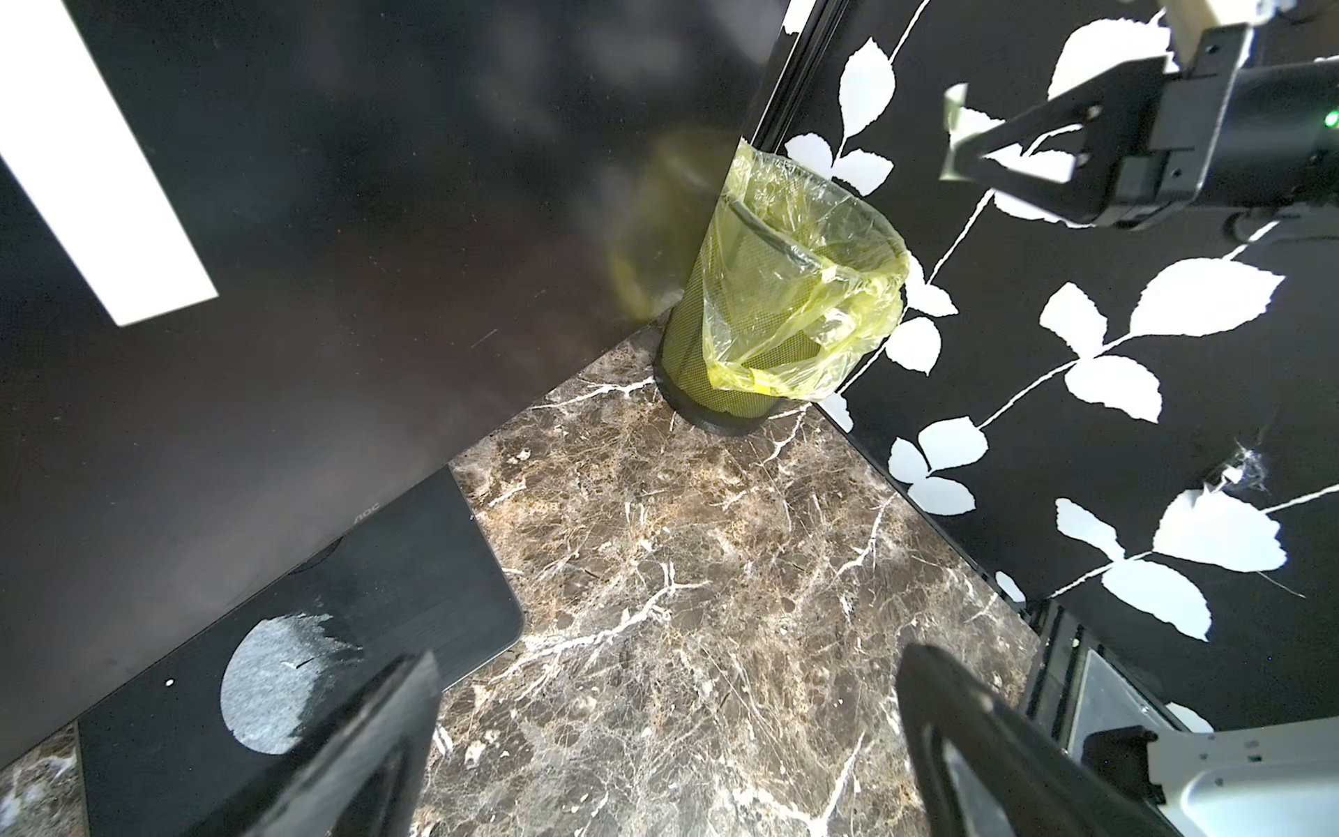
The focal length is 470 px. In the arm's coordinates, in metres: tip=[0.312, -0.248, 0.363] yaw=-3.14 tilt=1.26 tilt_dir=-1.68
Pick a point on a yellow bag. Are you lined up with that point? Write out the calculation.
Yellow bag: at (802, 259)
Where the gripper would land if lowered straight down: (507, 830)
Gap right in the picture ≈ 0.158 m
Gap up in the picture ≈ 0.356 m
Picture right, in the arm's axes = (cos(yaw), sin(yaw)) = (cos(-3.14), sin(-3.14)) = (-1.000, -0.002)
Picture up, in the arm's axes = (-sin(yaw), cos(yaw)) = (0.002, -1.000)
Move = gap right × picture right + gap up × picture up = 0.158 × (-1.000, -0.002) + 0.356 × (0.002, -1.000) = (-0.157, -0.356) m
New position = tip + move = (0.312, -0.248) + (-0.157, -0.356) = (0.155, -0.604) m
Length of the move = √((-0.157)² + (-0.356)²) = 0.389 m
Lined up (within 0.02 m)? 0.389 ≥ 0.02, so no
